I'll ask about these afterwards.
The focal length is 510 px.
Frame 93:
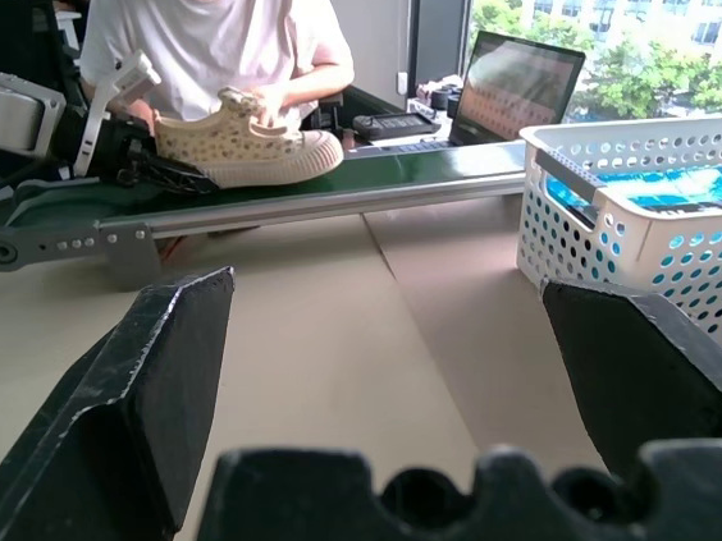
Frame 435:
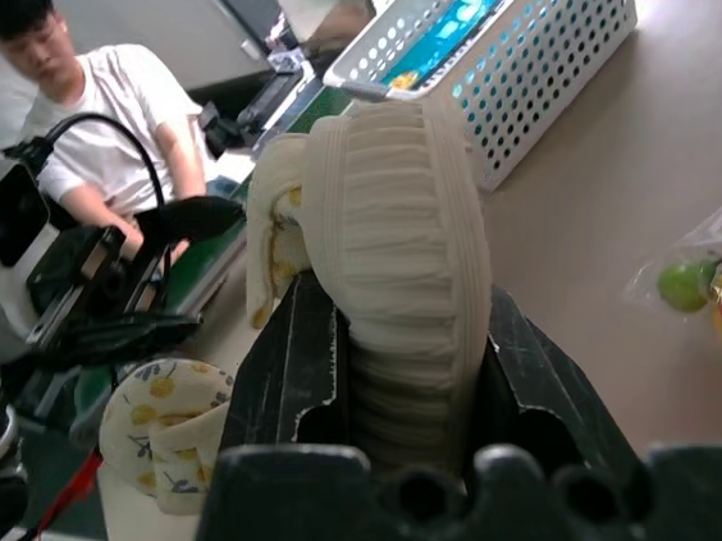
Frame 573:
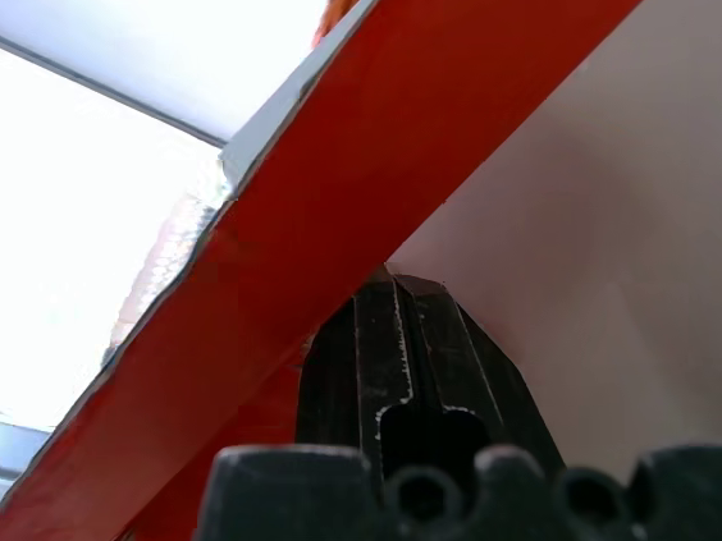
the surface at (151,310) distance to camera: 71 mm
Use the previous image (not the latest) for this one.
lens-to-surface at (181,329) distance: 225 mm
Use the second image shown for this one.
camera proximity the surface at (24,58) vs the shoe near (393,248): the shoe near (393,248)
